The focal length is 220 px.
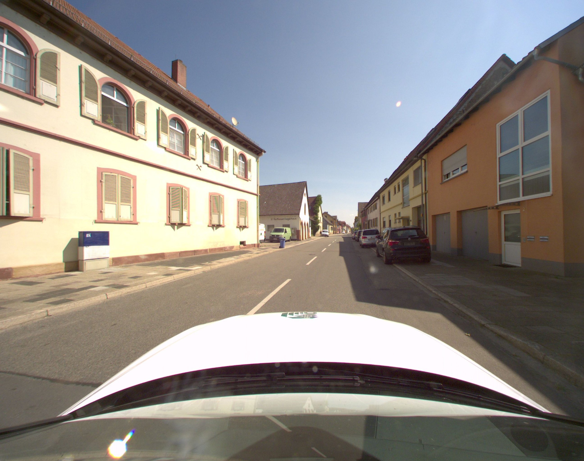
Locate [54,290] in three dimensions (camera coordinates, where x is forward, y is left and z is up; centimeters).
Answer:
(518, 573, -144)

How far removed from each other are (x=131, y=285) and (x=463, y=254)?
1410cm

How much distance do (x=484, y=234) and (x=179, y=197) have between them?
14.6m

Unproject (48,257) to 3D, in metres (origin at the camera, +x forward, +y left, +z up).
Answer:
(7.02, 7.97, -0.91)

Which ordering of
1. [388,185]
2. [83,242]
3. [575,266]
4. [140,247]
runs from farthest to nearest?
[388,185] → [140,247] → [83,242] → [575,266]

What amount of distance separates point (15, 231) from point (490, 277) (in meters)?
14.0

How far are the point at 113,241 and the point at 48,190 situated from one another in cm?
251

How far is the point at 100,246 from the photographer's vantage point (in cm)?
795

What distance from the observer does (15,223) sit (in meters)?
6.42

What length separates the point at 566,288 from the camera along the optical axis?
4.95 metres

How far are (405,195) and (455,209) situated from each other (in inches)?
376

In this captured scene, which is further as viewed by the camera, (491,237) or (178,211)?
(178,211)

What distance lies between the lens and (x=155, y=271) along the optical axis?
766 centimetres

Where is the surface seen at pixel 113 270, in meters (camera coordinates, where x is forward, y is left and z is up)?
(7.82, 6.52, -1.46)

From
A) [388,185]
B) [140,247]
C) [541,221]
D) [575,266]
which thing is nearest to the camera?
[575,266]

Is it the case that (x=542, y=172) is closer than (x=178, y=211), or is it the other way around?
(x=542, y=172)

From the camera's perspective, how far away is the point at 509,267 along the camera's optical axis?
773cm

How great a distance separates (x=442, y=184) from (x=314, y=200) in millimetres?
48674

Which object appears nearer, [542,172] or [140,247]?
[542,172]

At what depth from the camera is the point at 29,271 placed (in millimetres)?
6654

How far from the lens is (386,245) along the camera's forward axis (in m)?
9.62

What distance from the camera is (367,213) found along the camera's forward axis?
1790 inches

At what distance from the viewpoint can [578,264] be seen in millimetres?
6029
